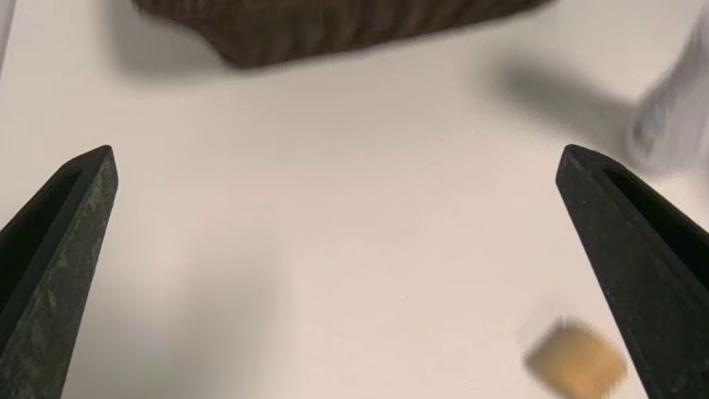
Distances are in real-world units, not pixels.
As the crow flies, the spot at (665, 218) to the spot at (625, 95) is 0.31 m.
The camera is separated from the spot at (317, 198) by 0.37 m.
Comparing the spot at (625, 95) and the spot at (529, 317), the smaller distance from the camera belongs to the spot at (529, 317).
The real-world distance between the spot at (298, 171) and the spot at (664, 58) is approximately 0.24 m.
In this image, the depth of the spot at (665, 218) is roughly 0.10 m.
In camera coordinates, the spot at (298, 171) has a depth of 0.38 m.
